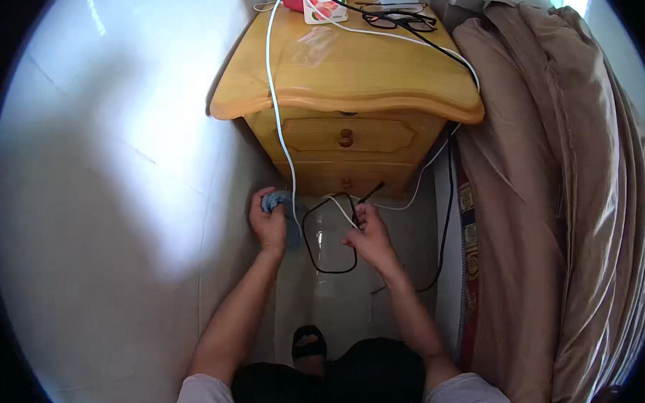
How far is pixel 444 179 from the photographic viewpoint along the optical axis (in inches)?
19.60

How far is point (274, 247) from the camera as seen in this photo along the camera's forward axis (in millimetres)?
402

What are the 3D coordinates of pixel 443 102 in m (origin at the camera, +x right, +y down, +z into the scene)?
(0.148, -0.123, 0.225)

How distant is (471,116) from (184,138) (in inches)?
15.46

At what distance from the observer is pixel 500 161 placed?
214 millimetres

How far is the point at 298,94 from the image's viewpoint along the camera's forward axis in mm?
253

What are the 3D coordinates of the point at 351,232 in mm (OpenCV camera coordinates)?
(53, 57, 398)

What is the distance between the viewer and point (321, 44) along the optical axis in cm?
24.2

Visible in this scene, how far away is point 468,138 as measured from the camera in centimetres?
29.1

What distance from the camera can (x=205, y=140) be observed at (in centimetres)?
29.9

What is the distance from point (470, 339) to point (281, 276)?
1.812 ft

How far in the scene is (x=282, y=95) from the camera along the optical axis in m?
0.259

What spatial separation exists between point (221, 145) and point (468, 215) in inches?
17.21

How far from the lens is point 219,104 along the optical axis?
269 millimetres

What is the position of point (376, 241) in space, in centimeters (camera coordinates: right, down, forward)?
(9.1, 6.9, 36.7)
